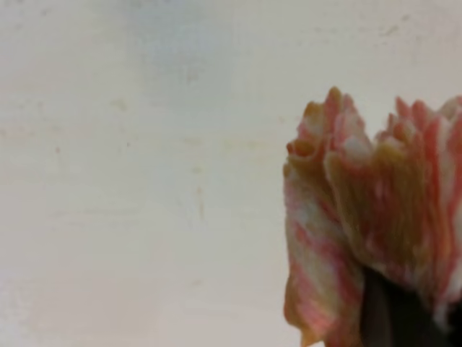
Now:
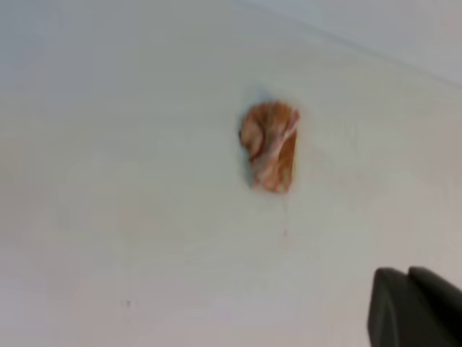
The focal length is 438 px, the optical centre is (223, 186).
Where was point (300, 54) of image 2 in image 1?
[411, 43]
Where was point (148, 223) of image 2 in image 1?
[108, 335]
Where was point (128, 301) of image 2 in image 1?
out of view
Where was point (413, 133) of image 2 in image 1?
out of view
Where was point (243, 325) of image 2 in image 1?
out of view
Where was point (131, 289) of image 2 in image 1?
out of view
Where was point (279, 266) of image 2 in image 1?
out of view
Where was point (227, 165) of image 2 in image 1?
[252, 245]
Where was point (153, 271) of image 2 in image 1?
out of view
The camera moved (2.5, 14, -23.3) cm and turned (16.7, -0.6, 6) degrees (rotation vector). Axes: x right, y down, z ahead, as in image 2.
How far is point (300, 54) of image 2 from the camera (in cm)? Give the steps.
Match in image 1: (411, 43)
Lens distortion: small
With the camera's turn undone = (411, 43) rotated by (-16.7, 0.6, -6) degrees = (397, 157)
Parallax in y = 157 - 54 = 103 px
Pixels from centre = 157 - 186 = -29 px
Depth = (focal length × move down - pixels from centre × move ahead) / parallax = (438 × 14 - (-29) × (-23.3)) / 103 = (6132 - 675.7) / 103 = 5456.3 / 103 = 53.0 cm
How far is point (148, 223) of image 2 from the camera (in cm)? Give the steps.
Match in image 1: (108, 335)
Lens distortion: small
With the camera's turn undone = (108, 335) rotated by (-16.7, 0.6, -6) degrees = (120, 511)
Parallax in y = 511 - 223 = 288 px
Pixels from centre = 511 - 186 = 325 px
Depth = (focal length × move down - pixels from centre × move ahead) / parallax = (438 × 14 - 325 × (-23.3)) / 288 = (6132 - (-7572.5)) / 288 = 13704.5 / 288 = 47.6 cm
